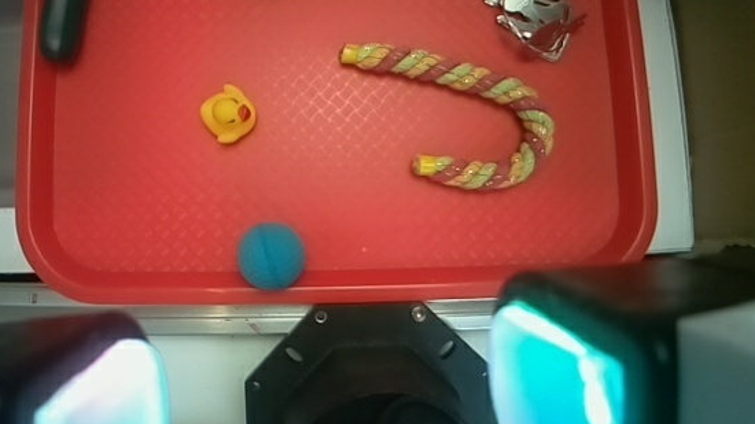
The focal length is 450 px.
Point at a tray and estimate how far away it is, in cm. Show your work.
Location: (136, 206)
Edges: (21, 81), (643, 71)
Size in pixels = sqrt((643 - 21)^2 + (81 - 71)^2) = 622 px
Real size: about 41.5 cm
Distance from the camera = focal length * real size / size in pixels = 450 * 41.5 / 622 = 30.0 cm
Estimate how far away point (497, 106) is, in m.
0.30
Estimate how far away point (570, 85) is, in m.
0.30
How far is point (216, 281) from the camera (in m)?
0.28
